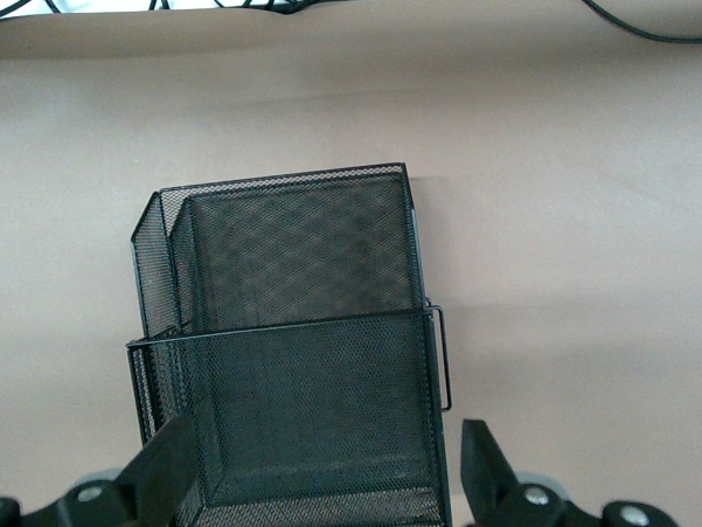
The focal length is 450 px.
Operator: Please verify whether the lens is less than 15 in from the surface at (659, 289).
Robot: Nope.
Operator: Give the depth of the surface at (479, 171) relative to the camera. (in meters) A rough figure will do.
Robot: Around 0.50 m.
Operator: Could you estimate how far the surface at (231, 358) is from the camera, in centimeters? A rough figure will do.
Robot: Around 52 cm.
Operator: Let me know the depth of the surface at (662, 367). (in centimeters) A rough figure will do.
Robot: Around 50 cm.
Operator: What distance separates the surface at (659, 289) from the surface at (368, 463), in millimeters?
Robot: Around 383 mm.
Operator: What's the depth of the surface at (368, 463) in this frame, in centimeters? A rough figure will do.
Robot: Around 51 cm.
